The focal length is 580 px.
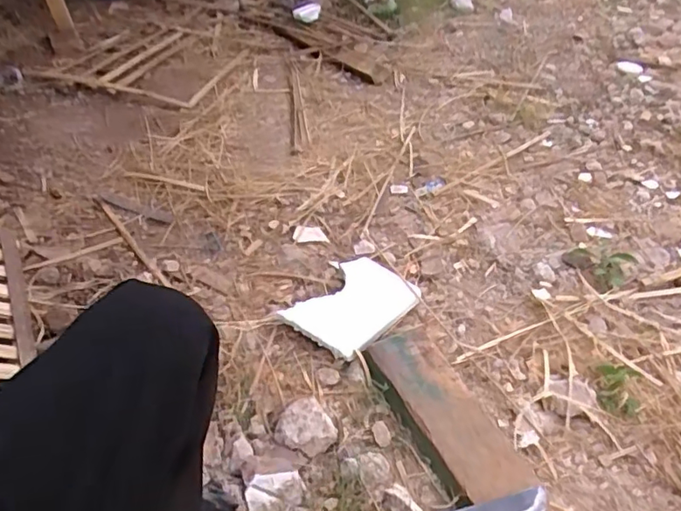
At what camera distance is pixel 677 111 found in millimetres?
1947

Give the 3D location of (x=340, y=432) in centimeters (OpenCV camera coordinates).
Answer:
(0.0, 27.4, 89.6)

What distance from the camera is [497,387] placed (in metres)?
1.01

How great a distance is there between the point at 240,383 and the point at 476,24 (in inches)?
88.94

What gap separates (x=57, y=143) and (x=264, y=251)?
32.01 inches

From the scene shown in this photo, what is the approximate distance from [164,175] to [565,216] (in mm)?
1009

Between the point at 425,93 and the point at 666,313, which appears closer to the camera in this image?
the point at 666,313

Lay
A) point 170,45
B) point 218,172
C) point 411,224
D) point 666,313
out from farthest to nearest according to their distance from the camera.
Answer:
point 170,45, point 218,172, point 411,224, point 666,313

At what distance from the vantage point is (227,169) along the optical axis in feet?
5.00

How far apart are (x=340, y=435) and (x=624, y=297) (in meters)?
0.69

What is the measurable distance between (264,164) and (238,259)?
1.312ft

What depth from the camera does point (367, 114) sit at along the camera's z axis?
1.85 m

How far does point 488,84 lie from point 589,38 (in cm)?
83.6

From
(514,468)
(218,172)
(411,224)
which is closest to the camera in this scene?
(514,468)

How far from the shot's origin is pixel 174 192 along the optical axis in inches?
55.85

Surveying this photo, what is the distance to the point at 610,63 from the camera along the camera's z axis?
2310 millimetres

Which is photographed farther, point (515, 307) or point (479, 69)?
point (479, 69)

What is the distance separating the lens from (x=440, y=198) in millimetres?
1452

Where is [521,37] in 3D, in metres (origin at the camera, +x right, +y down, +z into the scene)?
(0.778, -0.938, 2.485)

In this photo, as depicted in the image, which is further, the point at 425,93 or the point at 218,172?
the point at 425,93

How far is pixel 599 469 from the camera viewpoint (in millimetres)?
903

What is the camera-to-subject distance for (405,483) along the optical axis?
851 millimetres

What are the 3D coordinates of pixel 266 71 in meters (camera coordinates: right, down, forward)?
(-0.280, -0.693, 2.175)
